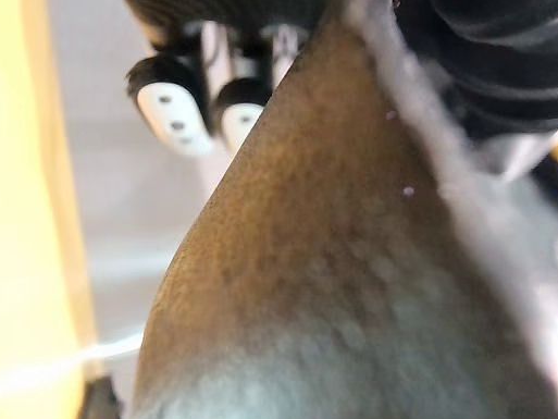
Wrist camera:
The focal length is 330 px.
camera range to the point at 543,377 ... 3.5 cm
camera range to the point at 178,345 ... 6.2 cm
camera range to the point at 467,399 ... 3.8 cm
